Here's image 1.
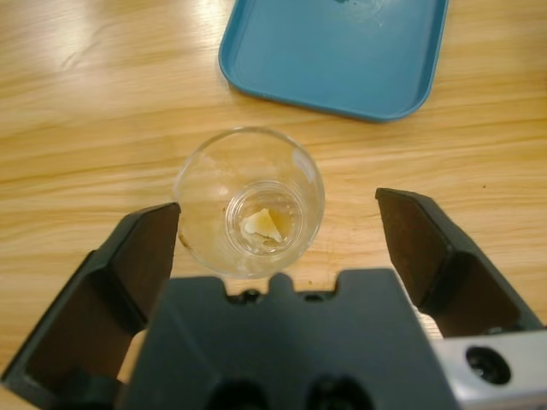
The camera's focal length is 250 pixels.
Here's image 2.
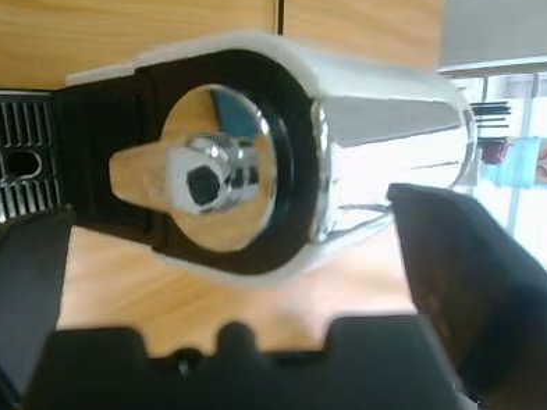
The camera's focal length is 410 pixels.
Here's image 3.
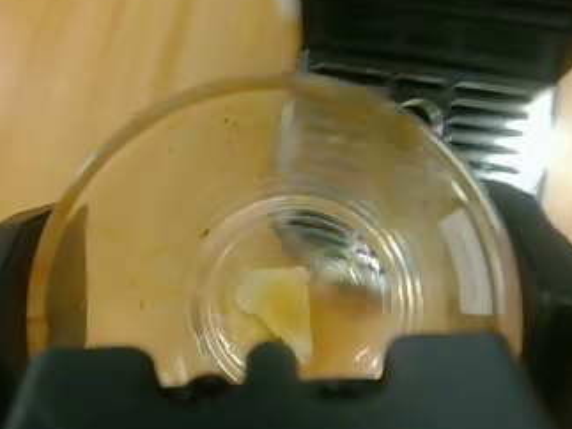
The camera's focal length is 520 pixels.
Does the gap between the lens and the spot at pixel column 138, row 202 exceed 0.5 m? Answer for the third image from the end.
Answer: no
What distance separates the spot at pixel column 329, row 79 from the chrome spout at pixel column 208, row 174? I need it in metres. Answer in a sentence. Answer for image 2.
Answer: The distance is about 0.05 m.
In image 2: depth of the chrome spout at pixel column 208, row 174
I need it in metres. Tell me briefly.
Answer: Roughly 0.14 m from the viewpoint.
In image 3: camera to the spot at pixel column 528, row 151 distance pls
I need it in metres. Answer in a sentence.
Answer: The depth is 0.17 m.
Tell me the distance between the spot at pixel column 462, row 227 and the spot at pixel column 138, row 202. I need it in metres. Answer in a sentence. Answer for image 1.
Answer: It's about 0.26 m.
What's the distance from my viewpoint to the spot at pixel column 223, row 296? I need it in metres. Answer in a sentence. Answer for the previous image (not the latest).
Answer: That's 0.44 m.
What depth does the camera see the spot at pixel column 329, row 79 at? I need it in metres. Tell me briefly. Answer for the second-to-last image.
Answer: Roughly 0.15 m.
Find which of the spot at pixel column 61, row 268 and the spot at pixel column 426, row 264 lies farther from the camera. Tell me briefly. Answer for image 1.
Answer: Probably the spot at pixel column 61, row 268.
